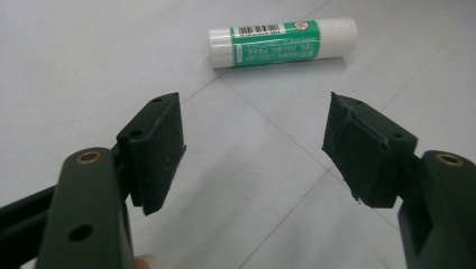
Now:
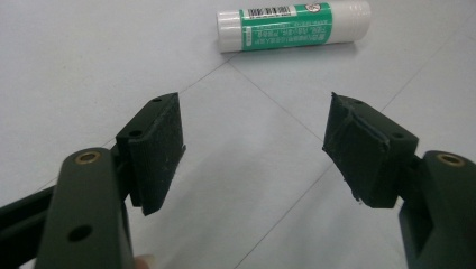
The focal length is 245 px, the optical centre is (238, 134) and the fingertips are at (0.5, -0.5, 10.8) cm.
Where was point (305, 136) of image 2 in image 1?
[296, 151]
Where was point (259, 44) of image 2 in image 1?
[250, 60]
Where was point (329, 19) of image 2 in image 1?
[317, 36]
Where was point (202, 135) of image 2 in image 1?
[195, 150]
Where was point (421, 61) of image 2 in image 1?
[408, 75]
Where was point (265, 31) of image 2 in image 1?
[255, 49]
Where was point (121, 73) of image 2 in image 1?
[115, 89]
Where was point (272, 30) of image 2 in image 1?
[262, 47]
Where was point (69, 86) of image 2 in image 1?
[64, 103]
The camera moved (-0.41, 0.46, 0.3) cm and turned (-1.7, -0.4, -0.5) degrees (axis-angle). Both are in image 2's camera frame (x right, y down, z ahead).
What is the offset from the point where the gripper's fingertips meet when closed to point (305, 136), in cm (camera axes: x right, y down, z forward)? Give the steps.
In image 1: (296, 151)
Lens distortion: small
With the camera's turn undone = (296, 151) rotated by (1.7, 0.4, 0.5) degrees = (298, 144)
Disparity in y = 144 − 136 = 8 px, too small to triangulate
Depth ≈ 13.8 cm
Right of the camera = (x − centre x) × depth / focal length = (305 − 238) × 13.8 / 245 = 3.8 cm
Down from the camera = (y − centre y) × depth / focal length = (136 − 134) × 13.8 / 245 = 0.1 cm
From the fingertips = (right, down, depth) − fingertips = (3.8, 0.1, 13.8) − (0.5, -0.5, 10.8) = (3.3, 0.6, 3.0) cm
Would closing now pinch that exact spot? no
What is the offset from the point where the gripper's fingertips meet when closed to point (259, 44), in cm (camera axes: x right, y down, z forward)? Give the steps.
In image 1: (250, 60)
Lens distortion: small
With the camera's turn undone = (250, 60) rotated by (1.7, 0.4, 0.5) degrees = (253, 52)
Disparity in y = 52 − 44 = 8 px, too small to triangulate
Depth ≈ 15.4 cm
Right of the camera = (x − centre x) × depth / focal length = (259 − 238) × 15.4 / 245 = 1.3 cm
Down from the camera = (y − centre y) × depth / focal length = (44 − 134) × 15.4 / 245 = -5.7 cm
From the fingertips = (right, down, depth) − fingertips = (1.3, -5.7, 15.4) − (0.5, -0.5, 10.8) = (0.8, -5.2, 4.6) cm
Would closing now pinch that exact spot? no
